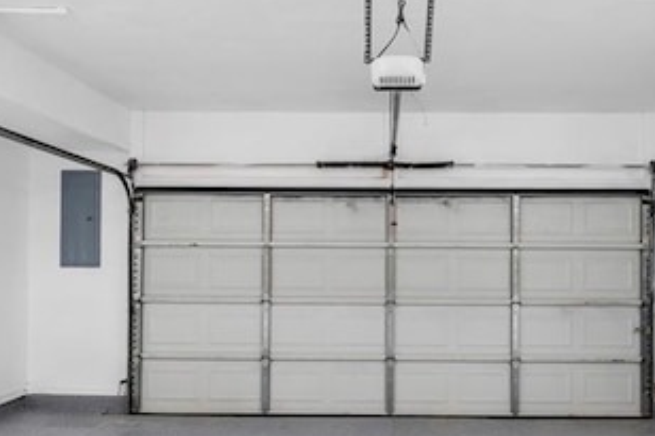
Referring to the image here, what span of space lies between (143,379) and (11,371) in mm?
1111

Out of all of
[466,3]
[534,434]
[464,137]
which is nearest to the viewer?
[466,3]

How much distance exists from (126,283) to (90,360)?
752 mm

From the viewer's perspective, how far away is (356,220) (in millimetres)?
5259

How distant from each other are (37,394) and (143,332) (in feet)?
3.65

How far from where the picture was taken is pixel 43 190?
5.71 meters

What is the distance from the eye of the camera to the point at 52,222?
18.6 ft

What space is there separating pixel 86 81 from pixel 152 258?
5.10 feet

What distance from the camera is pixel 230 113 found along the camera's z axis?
549 cm

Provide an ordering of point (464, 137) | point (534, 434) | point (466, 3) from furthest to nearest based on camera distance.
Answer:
point (464, 137) → point (534, 434) → point (466, 3)

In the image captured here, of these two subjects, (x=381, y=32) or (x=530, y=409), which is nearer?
(x=381, y=32)

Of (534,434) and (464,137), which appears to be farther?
(464,137)

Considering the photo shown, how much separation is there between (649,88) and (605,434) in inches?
103

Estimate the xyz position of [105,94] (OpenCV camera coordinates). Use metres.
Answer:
(-1.71, -0.94, 4.99)

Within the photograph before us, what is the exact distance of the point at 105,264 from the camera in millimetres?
5556

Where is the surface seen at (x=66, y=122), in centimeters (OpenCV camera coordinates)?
(-176, -64, 440)

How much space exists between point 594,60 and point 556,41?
0.49 m

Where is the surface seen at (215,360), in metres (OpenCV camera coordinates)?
(-0.94, 1.24, 5.30)

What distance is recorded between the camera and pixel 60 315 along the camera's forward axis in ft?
18.3

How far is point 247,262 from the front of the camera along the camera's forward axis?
5.31 meters

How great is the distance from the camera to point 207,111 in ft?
18.0

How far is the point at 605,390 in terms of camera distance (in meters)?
4.91

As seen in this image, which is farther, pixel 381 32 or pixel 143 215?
pixel 143 215
